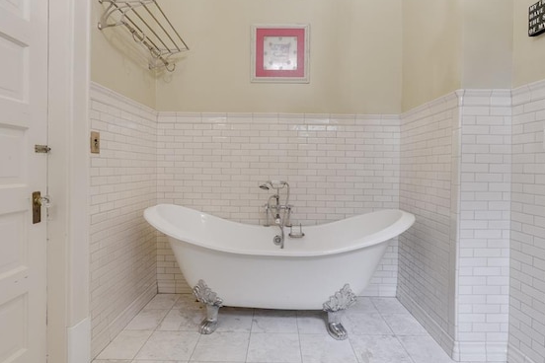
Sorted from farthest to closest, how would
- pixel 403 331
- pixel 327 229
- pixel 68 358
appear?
pixel 327 229 > pixel 403 331 > pixel 68 358

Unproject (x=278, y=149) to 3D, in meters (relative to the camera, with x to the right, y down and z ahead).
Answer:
(0.05, -0.27, 2.35)

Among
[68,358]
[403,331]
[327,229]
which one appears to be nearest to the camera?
[68,358]

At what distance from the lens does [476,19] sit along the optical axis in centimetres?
149

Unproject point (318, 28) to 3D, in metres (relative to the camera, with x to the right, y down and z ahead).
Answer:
(0.39, -1.29, 2.31)

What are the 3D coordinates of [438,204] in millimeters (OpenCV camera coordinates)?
(1039, 143, 1739)

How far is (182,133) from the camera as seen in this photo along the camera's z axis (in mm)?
2355

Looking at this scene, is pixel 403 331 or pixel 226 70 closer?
pixel 403 331

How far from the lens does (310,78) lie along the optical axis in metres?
2.33

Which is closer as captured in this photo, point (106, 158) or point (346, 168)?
point (106, 158)

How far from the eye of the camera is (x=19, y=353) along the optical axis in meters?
1.25

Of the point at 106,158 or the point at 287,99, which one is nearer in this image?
the point at 106,158

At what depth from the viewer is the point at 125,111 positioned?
1.85 meters

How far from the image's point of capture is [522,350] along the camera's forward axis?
1.47 meters

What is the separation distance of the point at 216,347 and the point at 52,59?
1749mm

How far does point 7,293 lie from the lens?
1.17 m

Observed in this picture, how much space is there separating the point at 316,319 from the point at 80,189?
1666 millimetres

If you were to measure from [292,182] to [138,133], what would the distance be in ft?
4.09

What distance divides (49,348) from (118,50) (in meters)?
1.69

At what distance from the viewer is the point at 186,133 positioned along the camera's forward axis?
2.36 metres

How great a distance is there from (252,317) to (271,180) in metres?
1.04

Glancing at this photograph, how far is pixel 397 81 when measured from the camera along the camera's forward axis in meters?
2.32

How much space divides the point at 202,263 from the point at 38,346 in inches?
32.4
